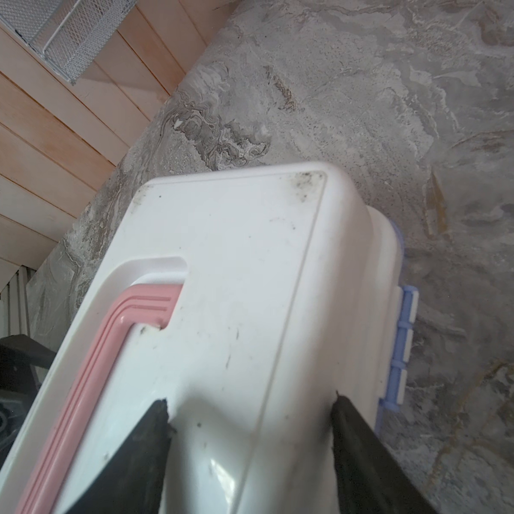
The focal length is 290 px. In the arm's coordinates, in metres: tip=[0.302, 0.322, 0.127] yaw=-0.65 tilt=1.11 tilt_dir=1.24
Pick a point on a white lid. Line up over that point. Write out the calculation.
White lid: pixel (253, 267)
Where the gripper would land: (240, 416)
Gap right in the picture ~ 0.014 m
Gap up in the picture ~ 0.042 m
Picture right, in the arm's axes = (cos(yaw), sin(yaw)) = (cos(-0.65), sin(-0.65)) = (0.796, -0.605)
Picture up, in the arm's axes = (-sin(yaw), cos(yaw)) = (0.605, 0.796)
Move = gap right * picture right + gap up * picture up = 0.014 * (0.796, -0.605) + 0.042 * (0.605, 0.796) = (0.037, 0.025) m
New position = tip + move = (0.302, 0.322) + (0.037, 0.025) = (0.339, 0.347) m
Distance to move = sqrt(0.037**2 + 0.025**2) = 0.045 m
Lined up before moving (within 0.02 m)? 0.045 >= 0.02, so no
